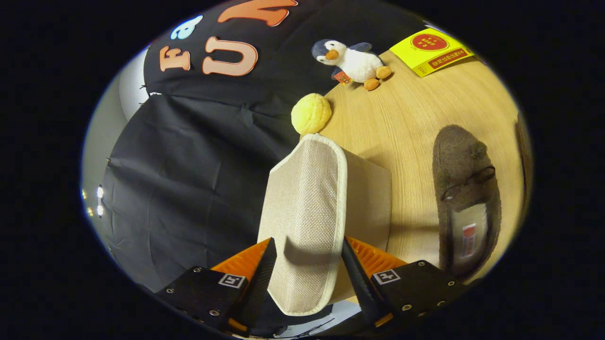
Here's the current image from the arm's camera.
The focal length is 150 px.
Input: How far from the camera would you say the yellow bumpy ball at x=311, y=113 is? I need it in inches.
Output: 19.5 in
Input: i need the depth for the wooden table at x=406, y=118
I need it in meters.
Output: 0.236 m
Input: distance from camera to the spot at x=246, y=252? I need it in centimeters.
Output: 10.7 cm
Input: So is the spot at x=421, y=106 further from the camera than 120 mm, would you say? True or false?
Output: true
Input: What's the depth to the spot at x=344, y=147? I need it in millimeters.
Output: 398 mm
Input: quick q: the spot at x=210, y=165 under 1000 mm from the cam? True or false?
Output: true
